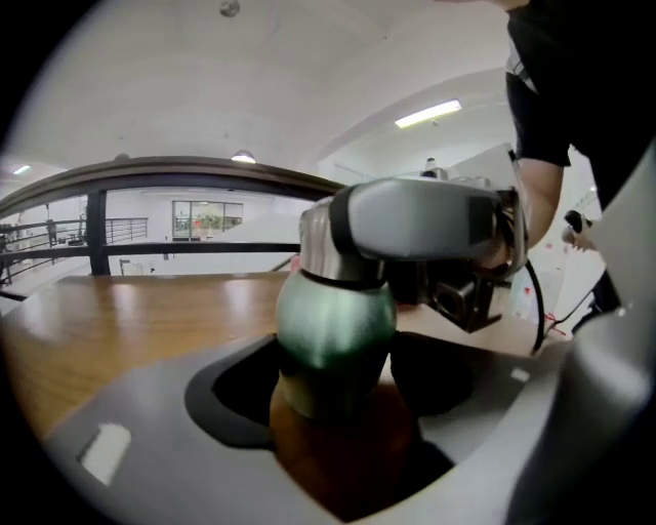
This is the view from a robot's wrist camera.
Which is farther away in this picture, pixel x=245, y=288 or pixel x=212, y=150? Format: JSON

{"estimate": "pixel x=212, y=150"}

What distance separates pixel x=211, y=336 from the camera? I need it in m. Format: JSON

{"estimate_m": 0.14}

depth check: pixel x=312, y=170 vs pixel x=424, y=279, which is farther
Format: JSON

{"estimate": "pixel x=312, y=170"}

what is distance of pixel x=390, y=167 to the camera
I need it in m. Format: JSON

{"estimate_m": 3.20}

what depth is pixel x=335, y=164 at
I need it in m. Format: JSON

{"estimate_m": 2.98}

